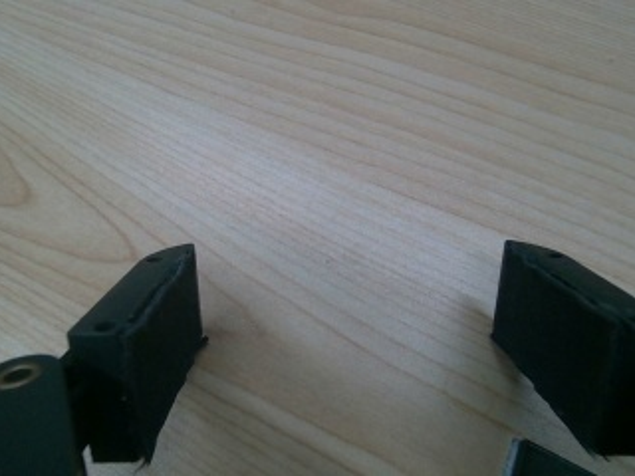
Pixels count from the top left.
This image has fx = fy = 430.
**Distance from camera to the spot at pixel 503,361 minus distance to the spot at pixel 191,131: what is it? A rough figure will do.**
-3 centimeters

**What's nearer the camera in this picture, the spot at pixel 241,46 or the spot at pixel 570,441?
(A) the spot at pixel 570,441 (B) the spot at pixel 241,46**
(A)

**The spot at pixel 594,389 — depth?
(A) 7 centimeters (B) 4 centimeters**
(A)

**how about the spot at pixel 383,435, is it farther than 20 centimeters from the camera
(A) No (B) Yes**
(A)

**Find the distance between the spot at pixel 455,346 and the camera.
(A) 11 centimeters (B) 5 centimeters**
(A)

